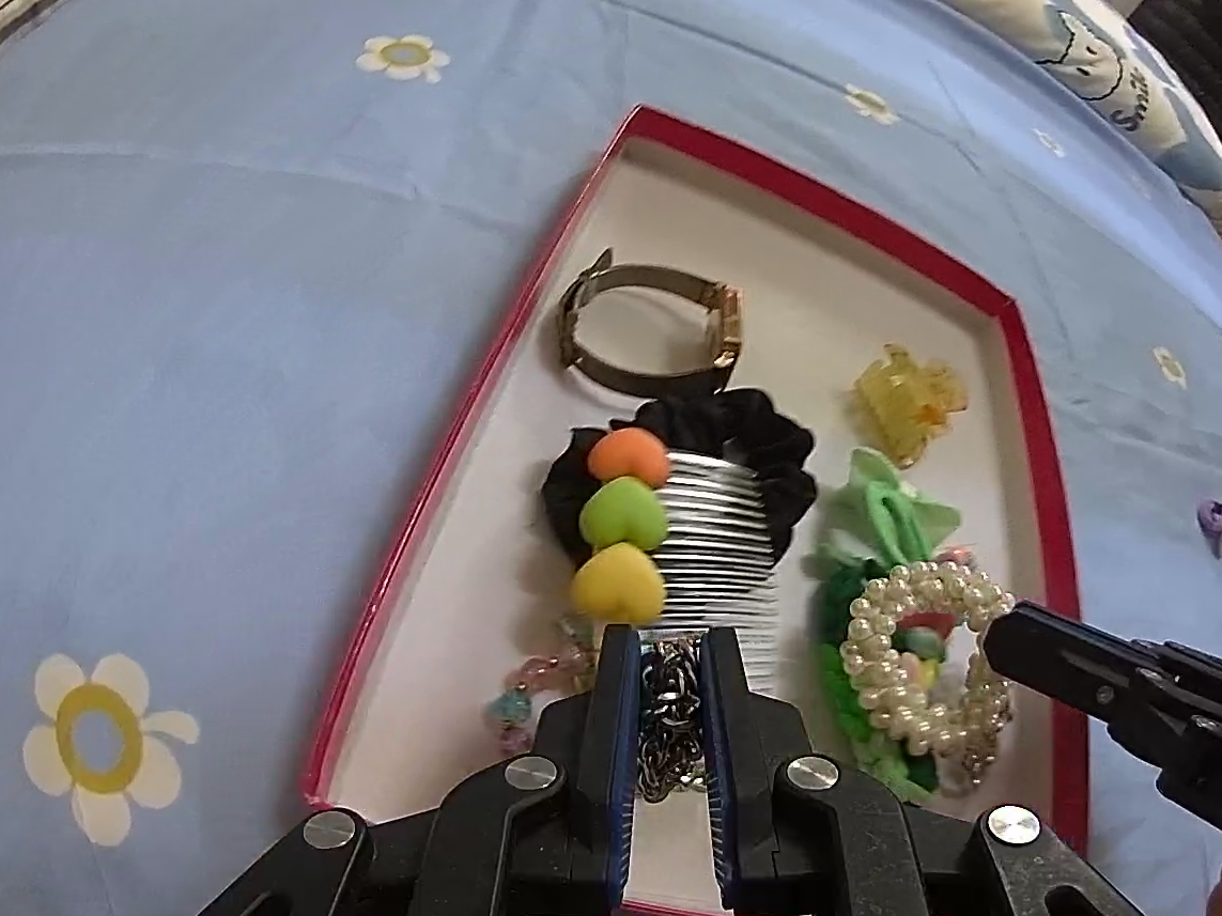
Would you mind estimating how wide the watch is? -> 5.9 centimetres wide.
Work out how far the watch is from the camera's viewpoint. -> The watch sits about 22.0 centimetres away.
Where along the depth axis is the black scrunchie, counting from the camera? -> Looks like 19.8 centimetres.
distance camera the small purple clip -> Roughly 34.0 centimetres.
